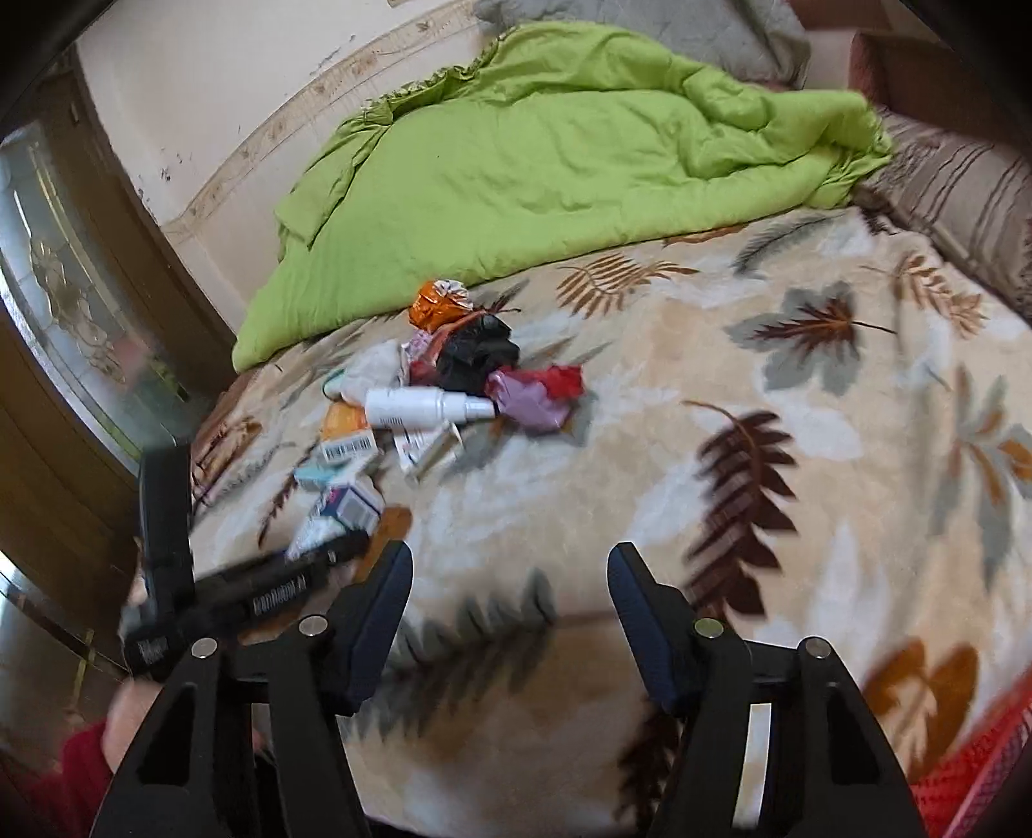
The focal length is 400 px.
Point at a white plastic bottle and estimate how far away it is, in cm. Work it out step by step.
Position in the image: (413, 409)
Edge pixels: (429, 387), (429, 428)
Span in the image = 428 - 387 = 41 px
Real span ≈ 3.0 cm
Distance from the camera = focal length × real span / span in the image = 400 × 3.0 / 41 = 29.3 cm
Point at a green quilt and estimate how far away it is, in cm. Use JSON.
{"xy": [578, 138], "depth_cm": 46.6}
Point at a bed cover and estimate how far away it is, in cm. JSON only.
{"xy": [804, 391], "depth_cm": 19.8}
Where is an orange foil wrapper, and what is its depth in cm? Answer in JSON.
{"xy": [442, 301], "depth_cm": 45.4}
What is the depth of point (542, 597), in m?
0.184
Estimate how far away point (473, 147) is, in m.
0.511
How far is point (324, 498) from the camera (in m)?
0.258
